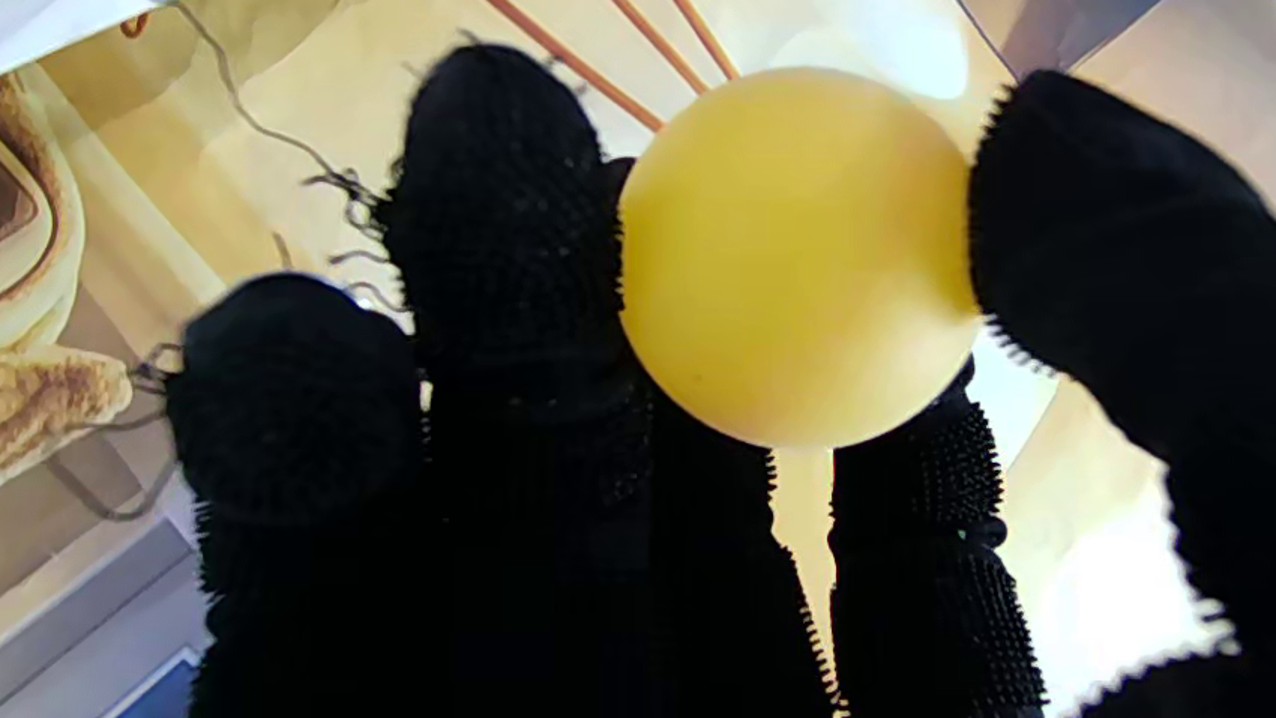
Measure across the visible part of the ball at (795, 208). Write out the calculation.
Real size ≈ 4.6 cm
Endpoints: (787, 70), (809, 446)
Size in the image = √((809 - 787)² + (446 - 70)²) = 377 px
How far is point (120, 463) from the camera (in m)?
0.413
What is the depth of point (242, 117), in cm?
47.7
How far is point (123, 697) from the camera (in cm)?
39.1
